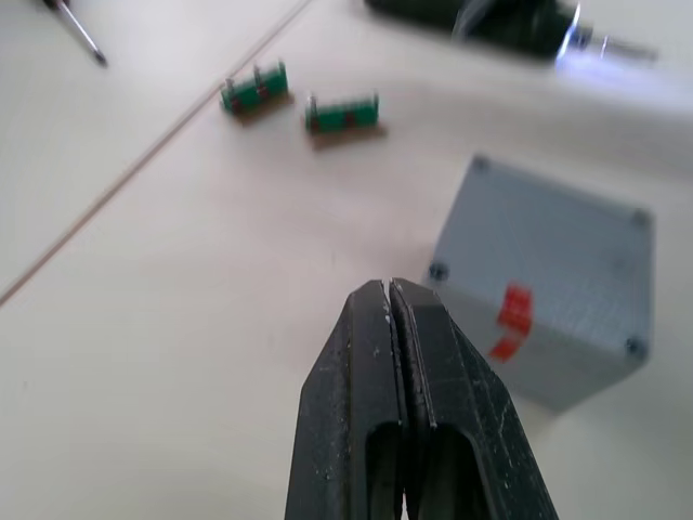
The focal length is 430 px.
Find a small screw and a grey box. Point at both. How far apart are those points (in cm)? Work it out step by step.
Small screw: pixel (439, 271), depth: about 14.5 cm
Grey box: pixel (539, 271), depth: about 14.7 cm
Difference across the image: about 3.6 cm
Depth difference = 14.7 - 14.5 = 0.2 cm
Straight-line distance = sqrt(difference across the image^2 + depth difference^2) = sqrt(3.6^2 + 0.2^2) = 3.6 cm
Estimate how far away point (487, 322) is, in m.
0.15
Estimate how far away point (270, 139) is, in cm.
27.2
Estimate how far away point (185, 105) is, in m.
0.28
